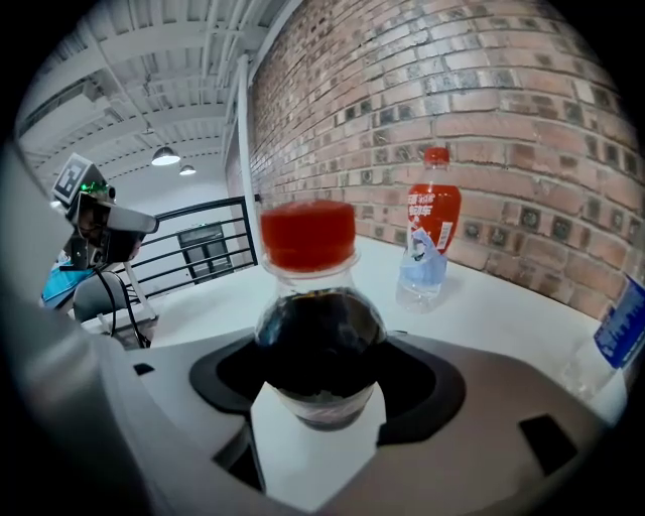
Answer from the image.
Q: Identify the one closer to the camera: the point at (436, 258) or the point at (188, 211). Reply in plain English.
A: Weighing the point at (436, 258) against the point at (188, 211) for camera distance, the nearer is the point at (436, 258).
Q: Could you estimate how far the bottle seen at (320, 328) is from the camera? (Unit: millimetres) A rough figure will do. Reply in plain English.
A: The range from the camera to the bottle seen at (320, 328) is 73 millimetres.
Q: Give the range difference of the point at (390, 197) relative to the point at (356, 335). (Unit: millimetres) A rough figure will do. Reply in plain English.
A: The depth gap between the point at (356, 335) and the farther point at (390, 197) is 352 millimetres.
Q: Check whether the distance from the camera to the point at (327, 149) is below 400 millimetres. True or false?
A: False
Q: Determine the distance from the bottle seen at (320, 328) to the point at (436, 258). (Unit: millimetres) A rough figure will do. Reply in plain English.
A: As the crow flies, the bottle seen at (320, 328) to the point at (436, 258) is 171 millimetres.
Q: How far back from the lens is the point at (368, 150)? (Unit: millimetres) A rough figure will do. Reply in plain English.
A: The point at (368, 150) is at a depth of 433 millimetres.
